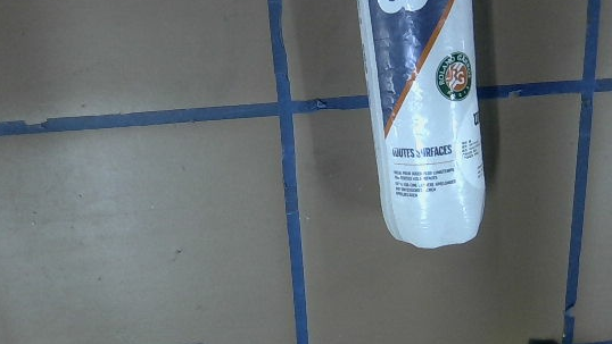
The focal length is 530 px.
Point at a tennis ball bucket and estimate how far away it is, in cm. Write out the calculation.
Position in the image: (423, 85)
Edge pixels: (368, 90), (474, 78)
Size in pixels = sqrt((474 - 368)^2 + (90 - 78)^2) = 107 px
True size ≈ 6.9 cm
Distance from the camera = focal length * true size / size in pixels = 530 * 6.9 / 107 = 34.2 cm
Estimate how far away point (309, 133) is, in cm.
40.5
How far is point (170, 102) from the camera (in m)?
0.389
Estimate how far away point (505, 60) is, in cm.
40.3
